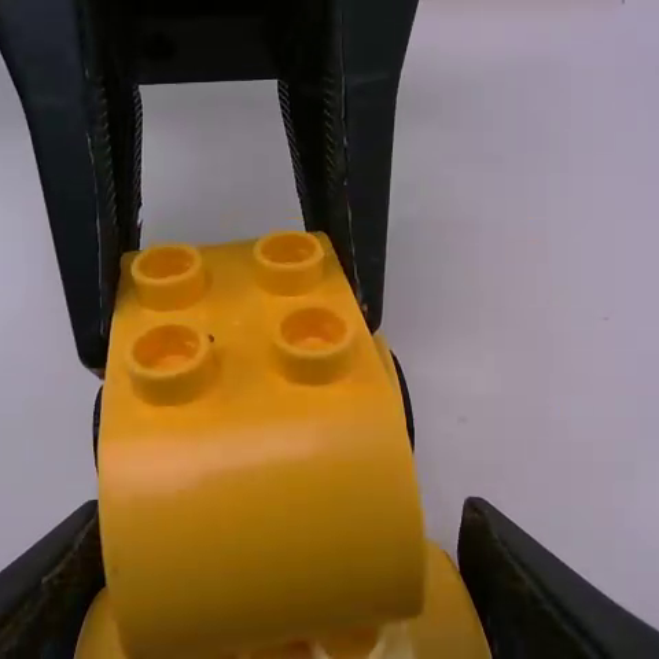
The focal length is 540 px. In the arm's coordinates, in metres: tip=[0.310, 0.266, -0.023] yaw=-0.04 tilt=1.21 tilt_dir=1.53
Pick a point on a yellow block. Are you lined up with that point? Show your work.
Yellow block: at (262, 521)
Spot straight below the gripper: (291, 533)
Error right in the picture ≈ -0.002 m
Error up in the picture ≈ -0.015 m (as if seen from straight overhead; perspective puts the point's pixel above the landing spot)
Picture right, in the arm's axes = (cos(yaw), sin(yaw)) = (cos(-0.04), sin(-0.04)) = (0.999, -0.040)
Picture up, in the arm's axes = (-sin(yaw), cos(yaw)) = (0.040, 0.999)
Move = error right × picture right + error up × picture up = -0.002 × (0.999, -0.040) + (-0.015) × (0.040, 0.999) = (-0.003, -0.015) m
Goal = tip + move = (0.310, 0.266) + (-0.003, -0.015) = (0.307, 0.251) m
Length of the move = √((-0.003)² + (-0.015)²) = 0.015 m
Lined up (within 0.02 m)? 0.015 < 0.02, so yes
